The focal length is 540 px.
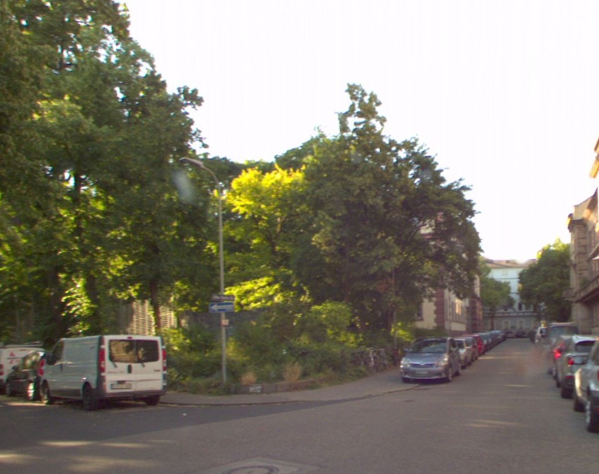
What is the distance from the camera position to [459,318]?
6281 cm

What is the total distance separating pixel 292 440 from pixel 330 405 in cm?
508

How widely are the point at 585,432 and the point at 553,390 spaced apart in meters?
7.19

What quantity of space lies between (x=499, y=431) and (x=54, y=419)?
10184mm

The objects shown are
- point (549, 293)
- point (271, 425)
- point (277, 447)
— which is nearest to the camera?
point (277, 447)

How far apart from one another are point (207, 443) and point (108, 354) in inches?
274

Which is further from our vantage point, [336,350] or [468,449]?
[336,350]

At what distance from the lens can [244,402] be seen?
49.1ft

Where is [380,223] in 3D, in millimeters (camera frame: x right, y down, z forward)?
(4384, -671, 28784)

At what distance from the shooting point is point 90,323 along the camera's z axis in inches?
1076

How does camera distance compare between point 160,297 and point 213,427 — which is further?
point 160,297

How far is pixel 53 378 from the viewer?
1670cm

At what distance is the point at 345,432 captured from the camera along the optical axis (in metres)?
8.95

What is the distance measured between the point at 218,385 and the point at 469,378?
9345 mm

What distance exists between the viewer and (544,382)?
1657cm

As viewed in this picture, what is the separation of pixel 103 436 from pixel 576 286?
174 ft

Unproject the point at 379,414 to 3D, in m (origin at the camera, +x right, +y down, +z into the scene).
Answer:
(1.70, 3.69, 10.97)

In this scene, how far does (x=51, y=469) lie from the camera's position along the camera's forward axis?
24.7 ft

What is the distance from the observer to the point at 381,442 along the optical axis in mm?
7753

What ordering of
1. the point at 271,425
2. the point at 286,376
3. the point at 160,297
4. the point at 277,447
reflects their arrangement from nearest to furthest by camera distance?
the point at 277,447
the point at 271,425
the point at 286,376
the point at 160,297

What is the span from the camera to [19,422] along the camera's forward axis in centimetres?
1318

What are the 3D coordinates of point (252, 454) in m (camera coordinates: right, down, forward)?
(-0.64, 3.02, 7.52)

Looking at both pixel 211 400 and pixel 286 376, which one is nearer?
pixel 211 400
